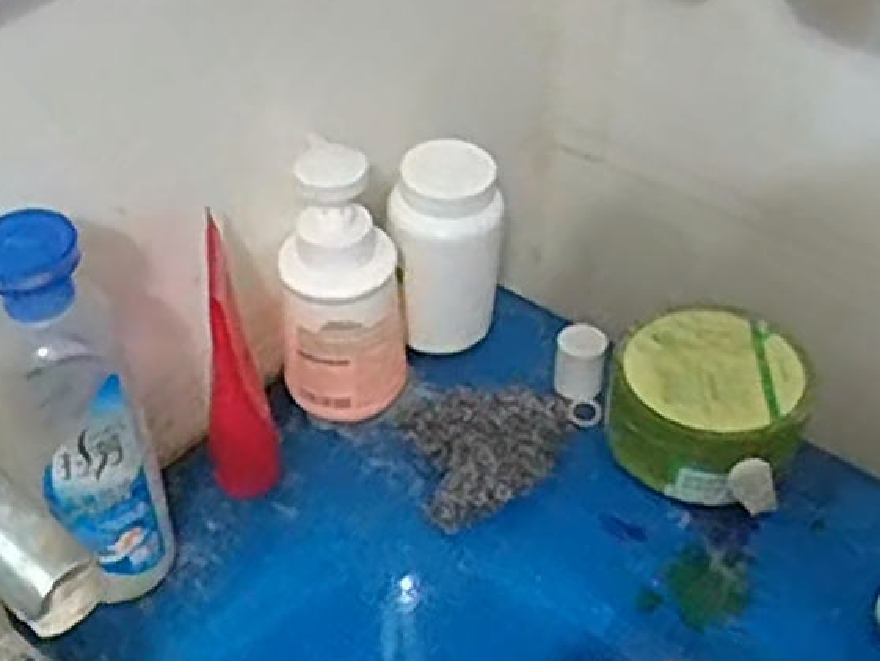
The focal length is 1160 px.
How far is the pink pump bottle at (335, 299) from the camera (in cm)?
63.6
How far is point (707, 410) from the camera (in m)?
0.59
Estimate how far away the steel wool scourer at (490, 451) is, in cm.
64.0
